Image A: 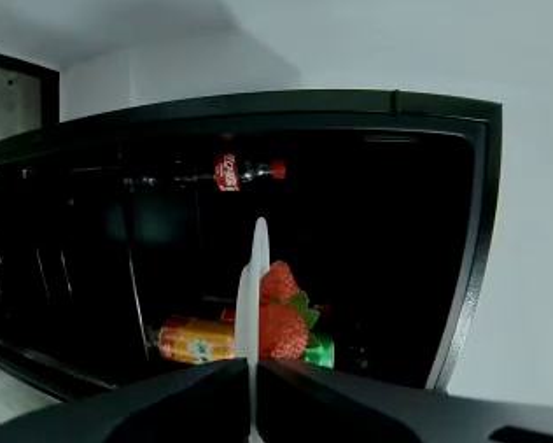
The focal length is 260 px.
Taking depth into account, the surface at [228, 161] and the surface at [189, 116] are 117 millimetres apart.
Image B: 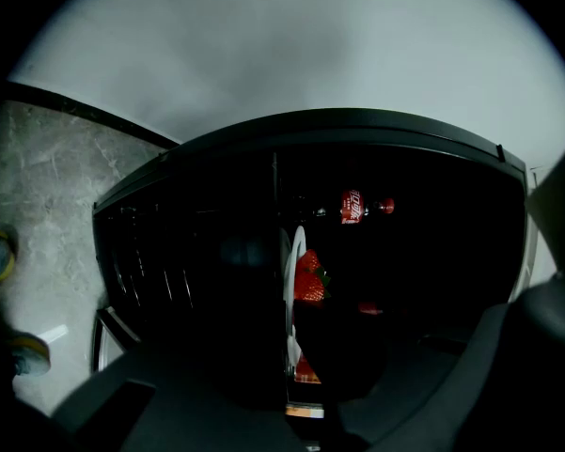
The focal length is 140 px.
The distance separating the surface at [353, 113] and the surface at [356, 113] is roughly 3 millimetres.
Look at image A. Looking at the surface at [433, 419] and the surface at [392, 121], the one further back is the surface at [392, 121].
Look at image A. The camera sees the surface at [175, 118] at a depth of 219 millimetres.
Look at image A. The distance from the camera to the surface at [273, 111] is 211 millimetres.
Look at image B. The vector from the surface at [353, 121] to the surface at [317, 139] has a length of 29 millimetres.
